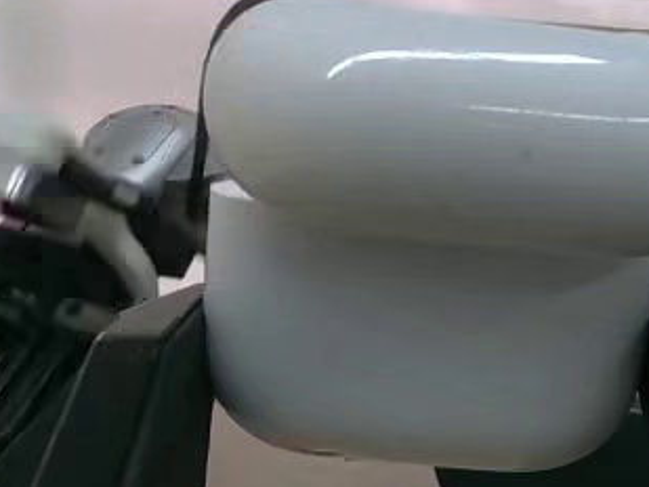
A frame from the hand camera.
Question: Tell me the distance from the viewpoint to point x=423, y=383. Report lengths in mm. A rough figure will do.
Answer: About 91 millimetres

Question: Is point x=364, y=252 more than 61 millimetres from where the picture was taken? Yes or no?
Answer: Yes

Question: Please tell me the depth of point x=597, y=406 as seen from the camera. Report lengths in mm. A rough figure will do.
Answer: About 91 millimetres

Question: Measure the straight-line distance from point x=347, y=248 to point x=597, y=406. Report lengths in mm. A rough figure will do.
Answer: About 33 millimetres

